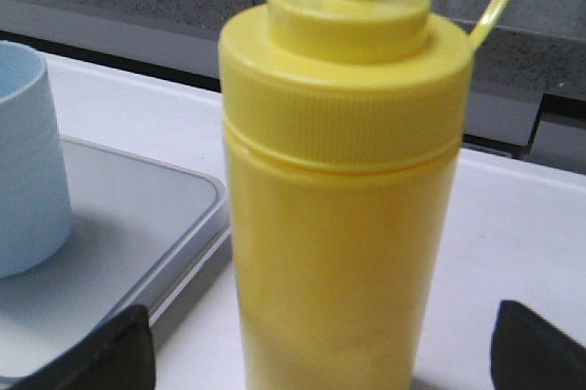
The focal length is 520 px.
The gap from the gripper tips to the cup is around 16 cm.
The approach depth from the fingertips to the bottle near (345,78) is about 1 cm.
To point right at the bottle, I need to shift 0 cm right and 6 cm up.
